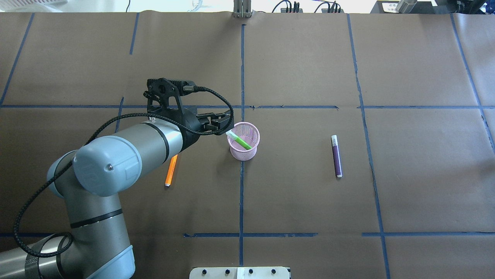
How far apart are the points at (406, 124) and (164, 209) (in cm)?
80.3
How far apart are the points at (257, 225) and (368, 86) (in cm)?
59.8
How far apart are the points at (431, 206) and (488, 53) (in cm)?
63.6
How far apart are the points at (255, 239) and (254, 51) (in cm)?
63.7
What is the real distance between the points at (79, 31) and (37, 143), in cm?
43.7
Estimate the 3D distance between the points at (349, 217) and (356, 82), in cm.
45.8
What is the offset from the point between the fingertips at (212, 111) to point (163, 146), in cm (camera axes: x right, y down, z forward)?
-4.9, 7.4, -21.2
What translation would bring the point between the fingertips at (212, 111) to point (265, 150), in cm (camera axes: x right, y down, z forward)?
13.6, 9.9, 21.9
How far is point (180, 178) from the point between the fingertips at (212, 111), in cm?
28.7
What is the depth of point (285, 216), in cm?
77.3
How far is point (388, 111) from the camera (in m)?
0.896
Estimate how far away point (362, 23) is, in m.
1.026
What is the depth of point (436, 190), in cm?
80.4
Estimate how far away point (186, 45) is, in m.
0.983
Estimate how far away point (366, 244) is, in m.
0.752
